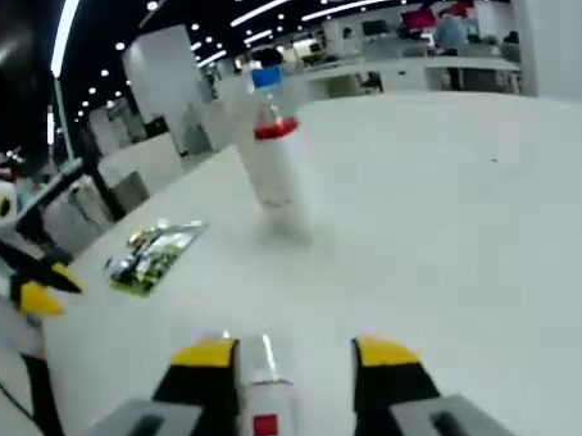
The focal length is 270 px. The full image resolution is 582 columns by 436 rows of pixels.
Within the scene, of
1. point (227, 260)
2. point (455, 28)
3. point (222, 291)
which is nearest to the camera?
point (222, 291)

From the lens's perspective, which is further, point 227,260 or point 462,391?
point 227,260

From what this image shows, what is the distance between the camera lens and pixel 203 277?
0.300 m

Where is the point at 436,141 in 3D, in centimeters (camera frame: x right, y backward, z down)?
(27.6, -44.4, -14.6)

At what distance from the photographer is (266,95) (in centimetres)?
23.6

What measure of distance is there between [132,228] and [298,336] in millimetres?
464

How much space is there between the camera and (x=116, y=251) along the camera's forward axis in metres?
0.435

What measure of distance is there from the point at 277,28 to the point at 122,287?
5.919 metres

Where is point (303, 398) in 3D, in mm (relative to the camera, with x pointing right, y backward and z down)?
(8, -152, 121)

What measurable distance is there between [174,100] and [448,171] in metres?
4.324

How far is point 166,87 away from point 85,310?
4.250 m

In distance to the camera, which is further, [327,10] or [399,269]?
[327,10]

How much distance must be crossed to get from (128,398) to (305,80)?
106.73 inches

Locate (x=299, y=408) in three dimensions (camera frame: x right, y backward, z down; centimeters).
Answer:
(0.5, -14.5, 12.6)

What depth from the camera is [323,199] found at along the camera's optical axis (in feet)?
1.230

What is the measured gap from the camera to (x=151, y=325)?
250 millimetres

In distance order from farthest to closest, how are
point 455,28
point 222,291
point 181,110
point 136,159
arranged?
1. point 181,110
2. point 455,28
3. point 136,159
4. point 222,291

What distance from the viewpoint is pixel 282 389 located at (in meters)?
0.143

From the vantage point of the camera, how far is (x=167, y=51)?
341.3cm

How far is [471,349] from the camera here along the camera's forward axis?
0.138 meters

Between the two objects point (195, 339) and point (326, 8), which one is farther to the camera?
point (326, 8)

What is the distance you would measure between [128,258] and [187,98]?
4.205 m

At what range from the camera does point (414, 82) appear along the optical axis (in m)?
1.779
